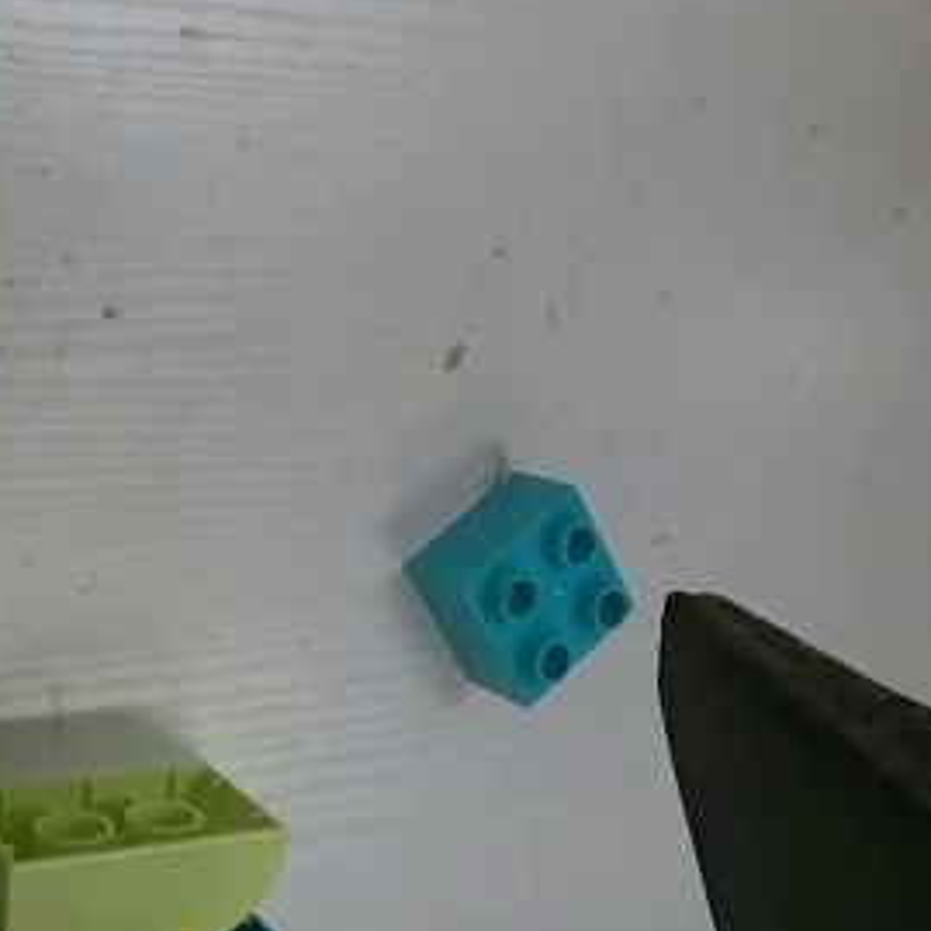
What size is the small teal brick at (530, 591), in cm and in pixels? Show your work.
Physical size ≈ 3.6 cm
Endpoints: (463, 516), (587, 656)
Size in the image = sqrt((587 - 463)^2 + (656 - 516)^2) = 187 px
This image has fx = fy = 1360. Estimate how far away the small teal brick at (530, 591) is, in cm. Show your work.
Depth = focal length * physical size / size in the image = 1360 * 3.6 / 187 = 26.2 cm
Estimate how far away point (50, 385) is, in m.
0.224
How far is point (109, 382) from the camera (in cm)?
22.9
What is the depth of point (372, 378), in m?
0.253
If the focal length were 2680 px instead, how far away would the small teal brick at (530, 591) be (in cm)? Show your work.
Depth = focal length * physical size / size in the image = 2680 * 3.6 / 187 = 51.6 cm
